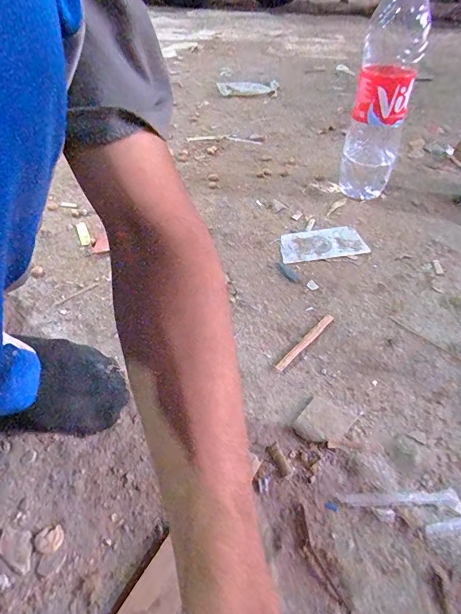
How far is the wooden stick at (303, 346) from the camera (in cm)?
48.1
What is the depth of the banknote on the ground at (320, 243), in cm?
62.2
